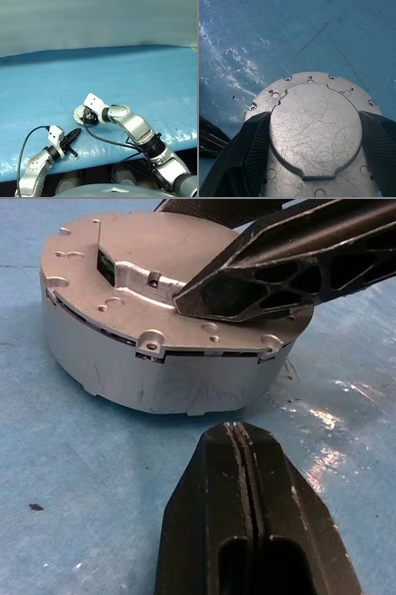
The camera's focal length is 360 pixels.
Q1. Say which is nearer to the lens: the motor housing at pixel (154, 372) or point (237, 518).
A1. That's point (237, 518).

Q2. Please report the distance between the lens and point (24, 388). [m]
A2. It's roughly 0.113 m from the lens.

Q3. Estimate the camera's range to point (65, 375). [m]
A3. About 0.122 m.

